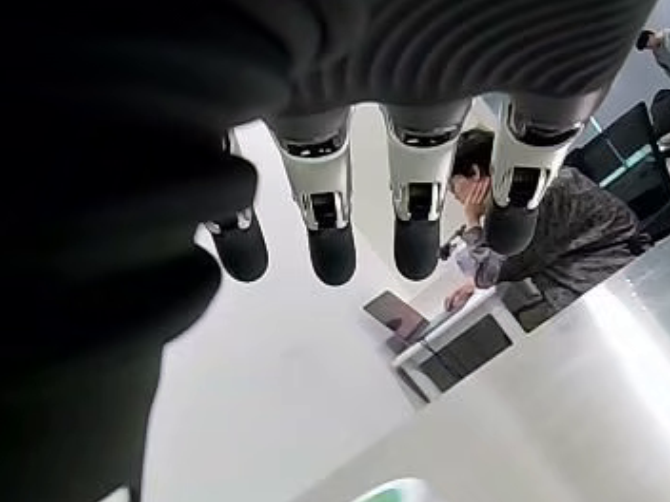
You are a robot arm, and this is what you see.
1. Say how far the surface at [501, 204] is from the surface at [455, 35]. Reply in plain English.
143 mm
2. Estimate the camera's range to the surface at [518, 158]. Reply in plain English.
The depth is 160 mm.
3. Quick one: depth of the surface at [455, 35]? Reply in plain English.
That's 81 mm.
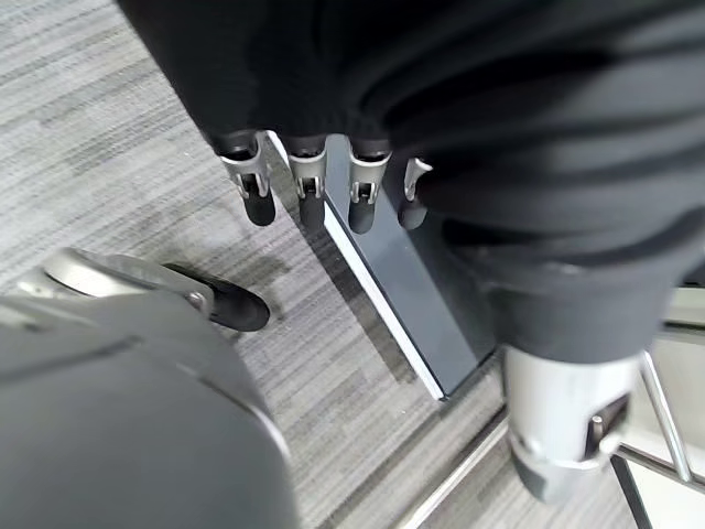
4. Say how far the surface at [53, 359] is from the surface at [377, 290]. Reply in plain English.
410 mm
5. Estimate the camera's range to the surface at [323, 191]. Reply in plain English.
The depth is 168 mm.
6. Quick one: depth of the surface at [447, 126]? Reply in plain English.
That's 63 mm.
